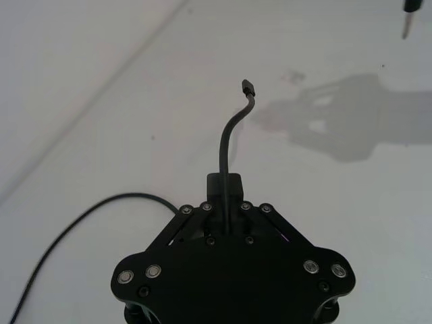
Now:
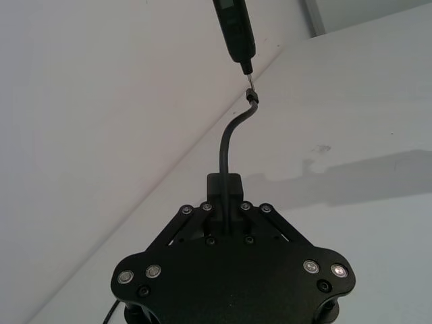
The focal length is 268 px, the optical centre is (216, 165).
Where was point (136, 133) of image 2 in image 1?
[53, 34]
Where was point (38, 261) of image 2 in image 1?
out of view
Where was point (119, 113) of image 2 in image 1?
out of view
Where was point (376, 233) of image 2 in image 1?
[343, 199]
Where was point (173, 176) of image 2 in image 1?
[112, 95]
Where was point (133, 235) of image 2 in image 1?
[64, 170]
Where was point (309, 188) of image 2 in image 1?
[273, 130]
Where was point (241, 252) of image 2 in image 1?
on the gripper
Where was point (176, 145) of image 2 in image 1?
[115, 52]
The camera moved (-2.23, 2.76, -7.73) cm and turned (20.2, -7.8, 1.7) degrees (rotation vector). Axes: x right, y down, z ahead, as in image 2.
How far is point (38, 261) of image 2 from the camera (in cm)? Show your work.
Same point in image 1: out of view, so can't triangulate
Estimated depth ~ 43.7 cm
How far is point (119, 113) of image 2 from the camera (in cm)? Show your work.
Same point in image 1: out of view, so can't triangulate
Estimated depth ~ 50.4 cm
